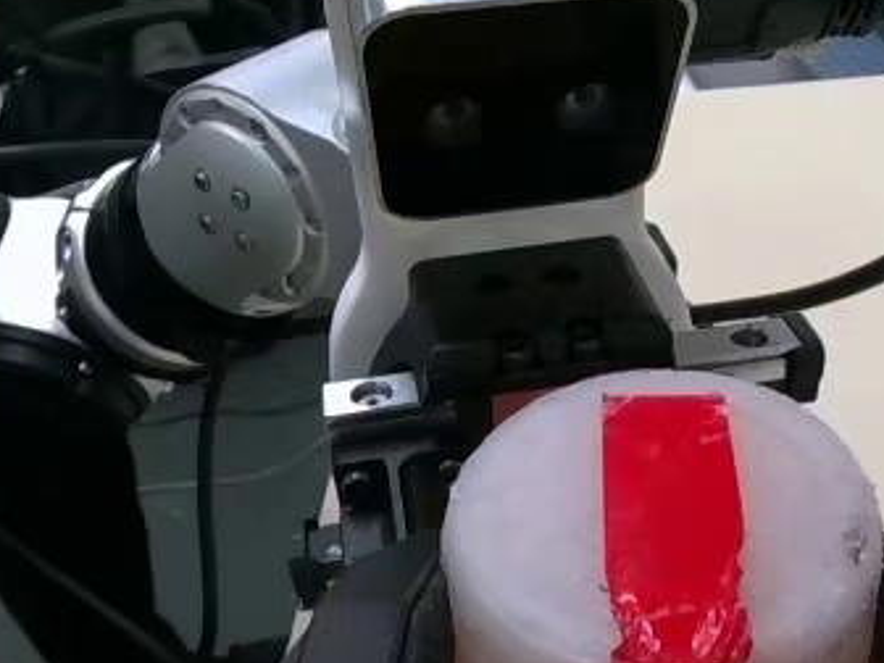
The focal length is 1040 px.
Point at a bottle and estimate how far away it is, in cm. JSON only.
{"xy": [661, 538], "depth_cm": 8.4}
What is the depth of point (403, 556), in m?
0.089
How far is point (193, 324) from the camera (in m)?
0.310
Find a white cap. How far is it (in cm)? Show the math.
Location: (540, 630)
Edge pixels: (453, 598), (874, 598)
Apparent size = 874 - 453 = 421 px
Actual size: about 3.4 cm
Distance = focal length * actual size / apparent size = 1040 * 3.4 / 421 = 8.4 cm
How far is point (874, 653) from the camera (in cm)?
9.3
